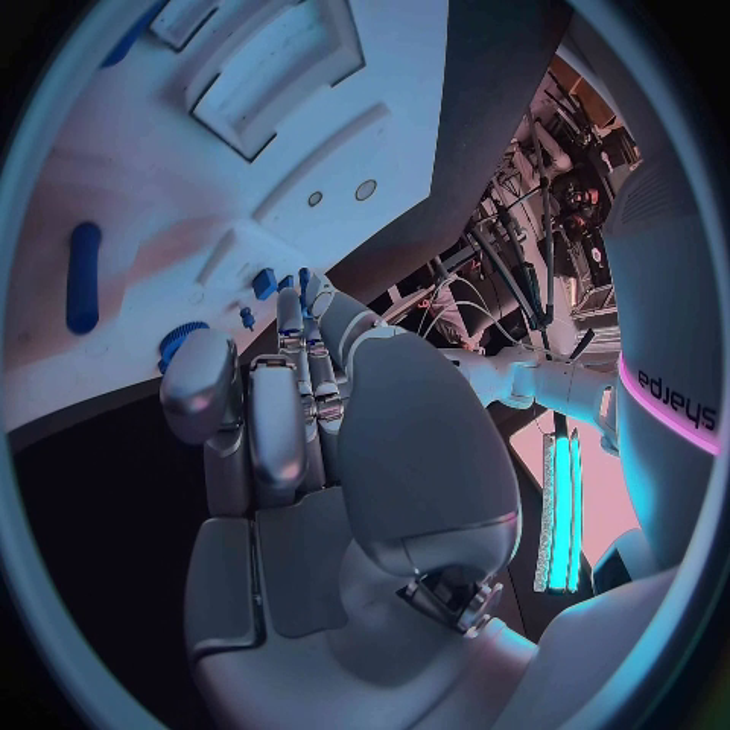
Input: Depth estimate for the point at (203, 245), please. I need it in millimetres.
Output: 114 mm
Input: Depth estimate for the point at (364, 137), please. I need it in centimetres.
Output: 11.0 cm
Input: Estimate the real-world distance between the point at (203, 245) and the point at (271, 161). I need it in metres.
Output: 0.069 m
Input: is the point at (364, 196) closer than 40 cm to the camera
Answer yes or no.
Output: yes
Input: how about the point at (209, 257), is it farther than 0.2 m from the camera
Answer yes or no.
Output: no
